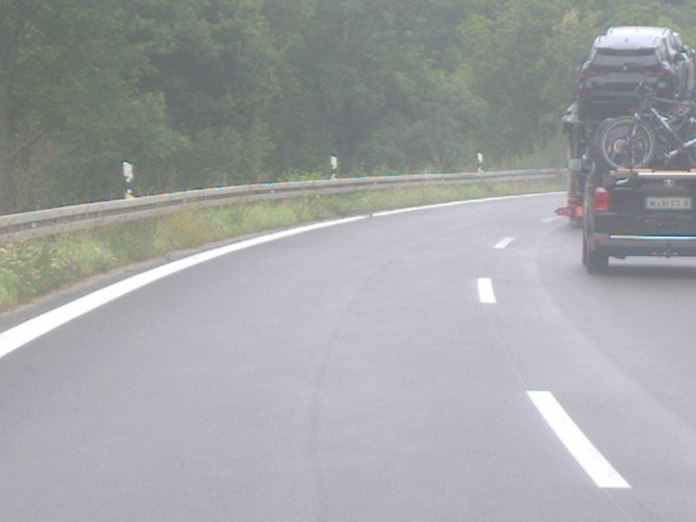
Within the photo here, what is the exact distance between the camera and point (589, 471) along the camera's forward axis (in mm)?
15733

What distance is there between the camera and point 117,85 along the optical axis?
65.9 metres

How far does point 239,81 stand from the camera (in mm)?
79340

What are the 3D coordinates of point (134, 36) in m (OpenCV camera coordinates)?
(-4.34, -4.53, 68.32)

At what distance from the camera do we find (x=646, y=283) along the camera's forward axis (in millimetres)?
39351

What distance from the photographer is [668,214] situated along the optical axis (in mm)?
39291

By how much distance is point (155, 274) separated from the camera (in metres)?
37.2

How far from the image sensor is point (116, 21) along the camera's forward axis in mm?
67367

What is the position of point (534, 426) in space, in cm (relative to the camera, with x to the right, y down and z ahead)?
(102, 90, 1853)

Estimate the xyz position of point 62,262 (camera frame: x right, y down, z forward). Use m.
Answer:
(-2.65, 0.01, 31.23)

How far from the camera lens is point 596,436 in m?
17.9

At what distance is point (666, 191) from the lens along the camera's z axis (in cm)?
3923
